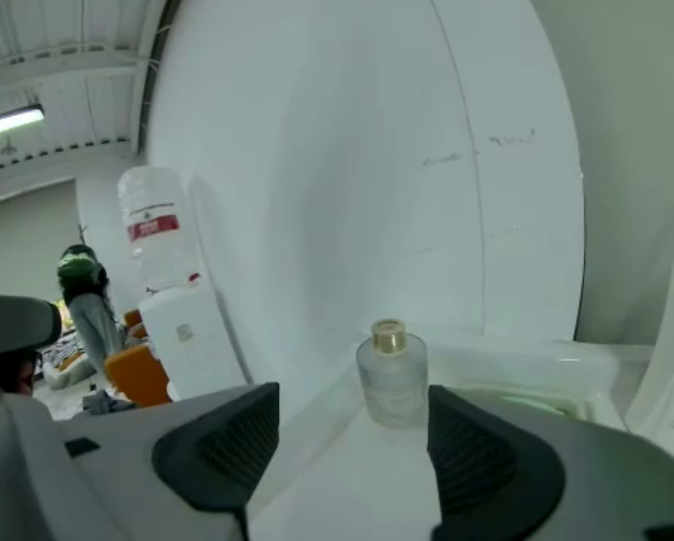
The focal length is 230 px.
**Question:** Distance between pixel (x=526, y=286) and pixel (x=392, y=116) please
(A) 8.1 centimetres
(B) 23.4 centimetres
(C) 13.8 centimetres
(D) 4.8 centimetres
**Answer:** B

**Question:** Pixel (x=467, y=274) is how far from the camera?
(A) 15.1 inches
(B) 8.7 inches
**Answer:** B

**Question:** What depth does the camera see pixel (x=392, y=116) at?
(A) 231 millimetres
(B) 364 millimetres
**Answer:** A

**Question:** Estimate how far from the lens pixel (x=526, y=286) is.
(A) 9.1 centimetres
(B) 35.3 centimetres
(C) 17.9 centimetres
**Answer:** C

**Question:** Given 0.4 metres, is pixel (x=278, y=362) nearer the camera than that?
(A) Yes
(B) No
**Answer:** B

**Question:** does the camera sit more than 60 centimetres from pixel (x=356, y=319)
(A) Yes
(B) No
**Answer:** B

